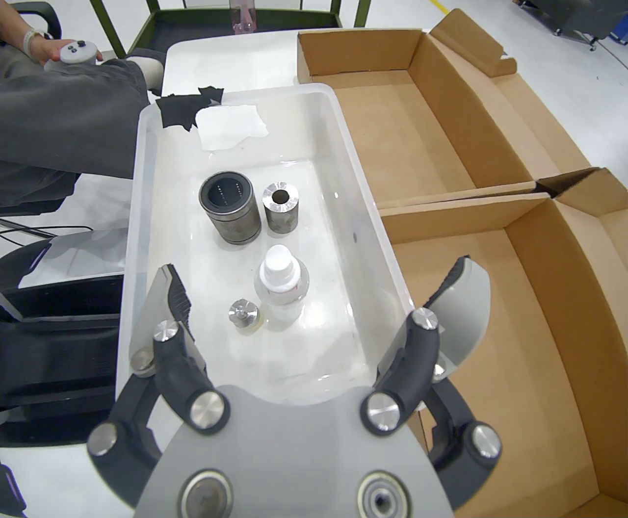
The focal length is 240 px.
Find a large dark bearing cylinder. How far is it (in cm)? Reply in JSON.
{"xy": [225, 207], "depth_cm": 21.9}
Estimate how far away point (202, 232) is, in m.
0.283
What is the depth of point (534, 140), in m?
0.381
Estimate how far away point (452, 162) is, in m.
0.339
